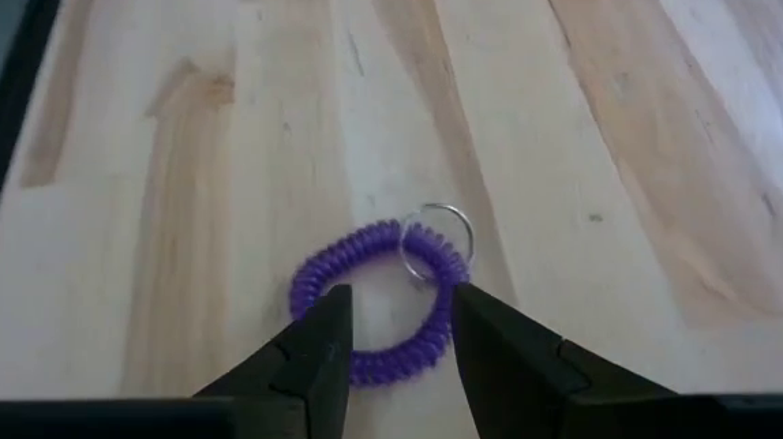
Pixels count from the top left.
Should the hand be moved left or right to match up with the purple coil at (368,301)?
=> Left
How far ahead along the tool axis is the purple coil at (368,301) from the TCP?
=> Around 2.7 cm
